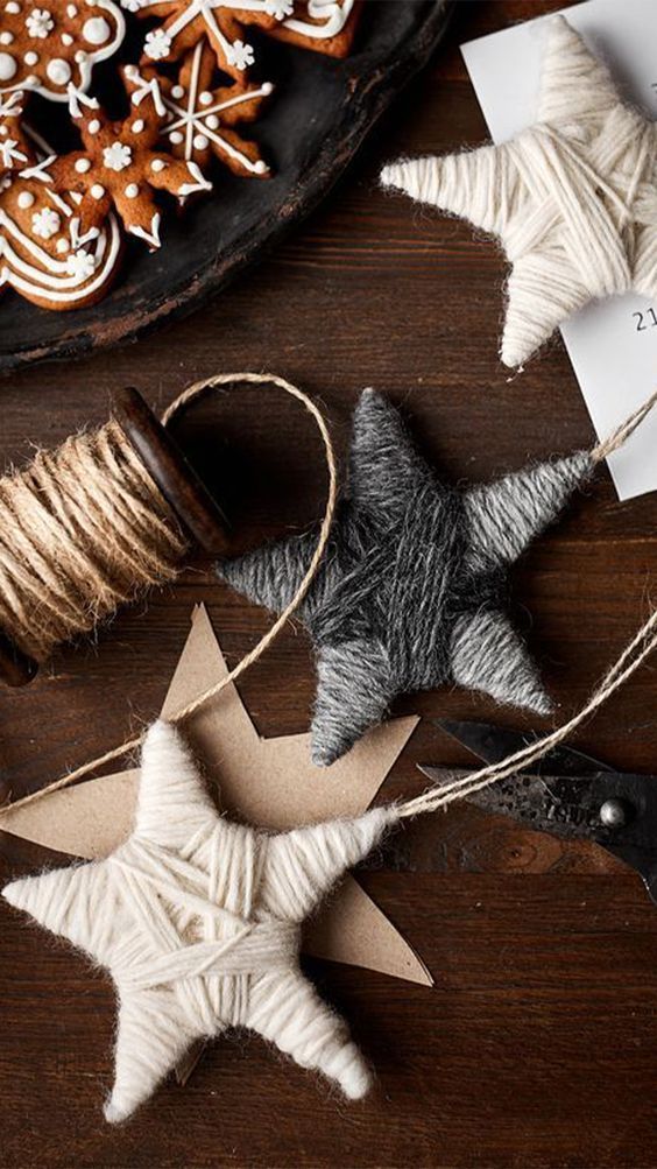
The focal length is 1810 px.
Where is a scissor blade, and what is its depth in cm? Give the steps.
Location: (535, 800)
Endpoints: (419, 769), (598, 814)
Size in pixels = √((598 − 419)² + (814 − 769)²) = 185 px
Real size ≈ 6.6 cm
Distance from the camera = focal length × real size / size in pixels = 1810 × 6.6 / 185 = 64.6 cm
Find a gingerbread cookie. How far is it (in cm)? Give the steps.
Location: (125, 161)
Endpoints: (125, 65), (150, 248)
Size in pixels = √((150 − 125)² + (248 − 65)²) = 185 px
Real size ≈ 6.4 cm
Distance from the camera = focal length × real size / size in pixels = 1810 × 6.4 / 185 = 62.6 cm
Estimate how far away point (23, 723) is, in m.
0.665
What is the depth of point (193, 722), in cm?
66.3
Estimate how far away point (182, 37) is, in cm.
63.2
